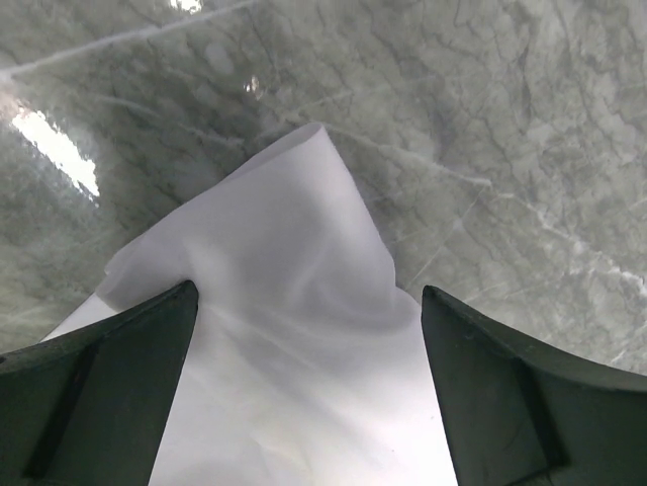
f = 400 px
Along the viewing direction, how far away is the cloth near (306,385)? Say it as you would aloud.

eighteen centimetres

